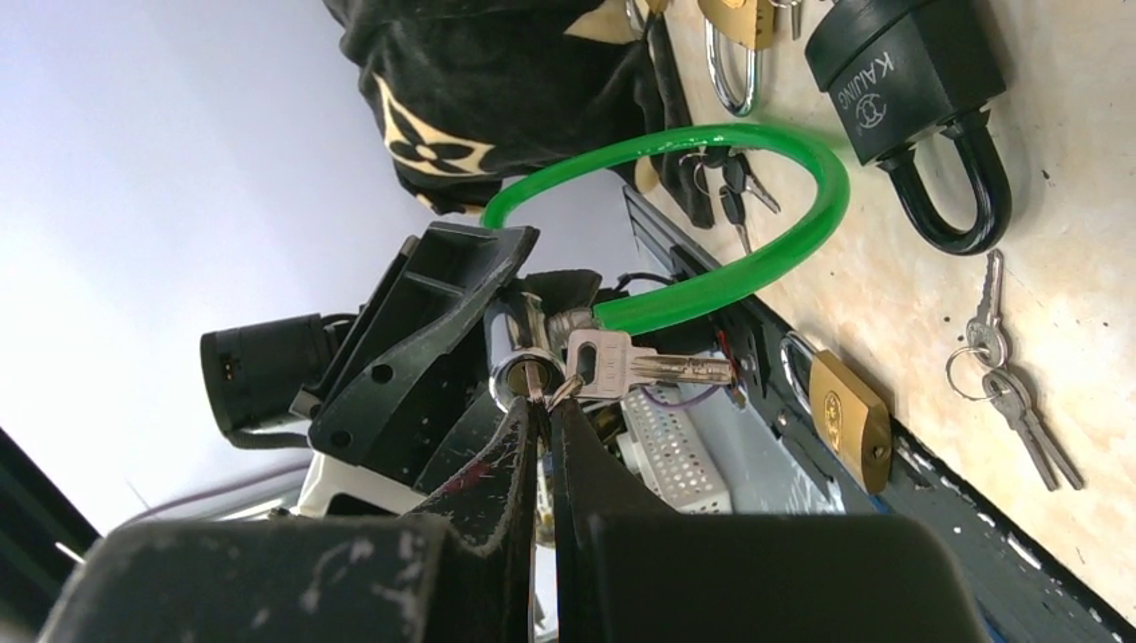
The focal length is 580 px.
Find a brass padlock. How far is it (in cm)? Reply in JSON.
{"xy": [845, 407], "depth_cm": 29.8}
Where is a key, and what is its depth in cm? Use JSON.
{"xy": [983, 327], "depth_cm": 20.0}
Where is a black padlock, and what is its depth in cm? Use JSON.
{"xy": [896, 52], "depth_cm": 16.4}
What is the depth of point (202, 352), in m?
0.28
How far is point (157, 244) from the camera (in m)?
0.72
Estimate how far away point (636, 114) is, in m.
0.47
